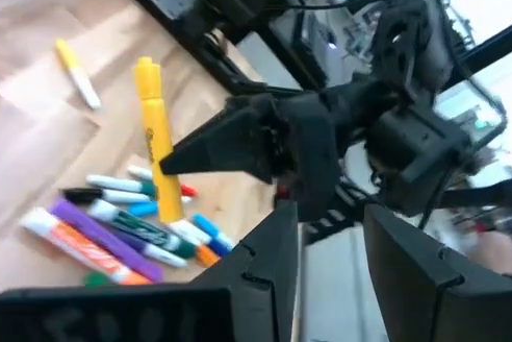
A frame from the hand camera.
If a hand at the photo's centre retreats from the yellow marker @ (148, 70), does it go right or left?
right
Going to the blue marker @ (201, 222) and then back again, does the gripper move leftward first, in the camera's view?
yes
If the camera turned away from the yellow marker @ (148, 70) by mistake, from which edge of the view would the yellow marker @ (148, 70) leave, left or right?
left
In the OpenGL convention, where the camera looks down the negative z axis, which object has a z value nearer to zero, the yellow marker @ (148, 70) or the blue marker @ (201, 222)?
the yellow marker
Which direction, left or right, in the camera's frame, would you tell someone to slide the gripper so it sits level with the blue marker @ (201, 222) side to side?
left
